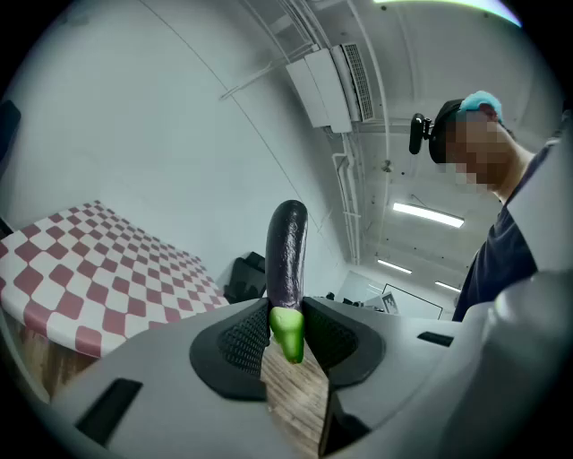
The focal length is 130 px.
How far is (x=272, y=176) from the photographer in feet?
4.989

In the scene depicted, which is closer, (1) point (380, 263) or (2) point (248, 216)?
(2) point (248, 216)

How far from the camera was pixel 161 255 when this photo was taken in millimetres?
678

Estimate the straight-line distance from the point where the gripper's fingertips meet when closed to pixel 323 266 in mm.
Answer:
3598

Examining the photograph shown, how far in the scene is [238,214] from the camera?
1346 mm

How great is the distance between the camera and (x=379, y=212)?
3274 millimetres

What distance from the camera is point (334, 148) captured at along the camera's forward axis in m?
2.149

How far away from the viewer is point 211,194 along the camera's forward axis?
1.091 metres

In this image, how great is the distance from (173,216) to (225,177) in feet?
1.860

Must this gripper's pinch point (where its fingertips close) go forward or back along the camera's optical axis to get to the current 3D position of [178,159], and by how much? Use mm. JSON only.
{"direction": "forward", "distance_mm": 697}

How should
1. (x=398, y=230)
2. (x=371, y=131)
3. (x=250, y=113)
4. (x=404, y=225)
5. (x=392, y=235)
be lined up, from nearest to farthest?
(x=250, y=113), (x=371, y=131), (x=404, y=225), (x=398, y=230), (x=392, y=235)

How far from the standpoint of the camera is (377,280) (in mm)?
4406

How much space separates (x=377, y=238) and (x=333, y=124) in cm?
409.2

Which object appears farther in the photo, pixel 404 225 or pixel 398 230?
pixel 398 230

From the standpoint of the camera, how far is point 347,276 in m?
5.020

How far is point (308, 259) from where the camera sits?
2.691 metres

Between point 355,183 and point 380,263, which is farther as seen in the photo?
point 380,263

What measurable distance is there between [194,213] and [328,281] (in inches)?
164.85

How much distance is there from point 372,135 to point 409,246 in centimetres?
364.0

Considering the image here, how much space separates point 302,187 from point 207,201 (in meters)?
1.338

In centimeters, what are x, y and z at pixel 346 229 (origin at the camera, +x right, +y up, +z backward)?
(186.0, 1.3, -397.7)

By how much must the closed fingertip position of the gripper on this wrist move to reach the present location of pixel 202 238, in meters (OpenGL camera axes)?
(-0.779, -0.026, -1.024)

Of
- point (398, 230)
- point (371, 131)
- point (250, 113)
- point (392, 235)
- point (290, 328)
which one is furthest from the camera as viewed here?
point (392, 235)

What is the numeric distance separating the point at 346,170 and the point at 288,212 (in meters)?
2.075

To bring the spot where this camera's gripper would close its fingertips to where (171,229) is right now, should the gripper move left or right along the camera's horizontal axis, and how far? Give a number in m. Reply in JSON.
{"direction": "left", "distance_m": 0.946}

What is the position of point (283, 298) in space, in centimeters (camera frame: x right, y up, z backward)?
(-0.2, -5.3, -9.8)

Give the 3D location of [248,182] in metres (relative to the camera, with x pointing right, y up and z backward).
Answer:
(-0.388, 0.496, -1.325)
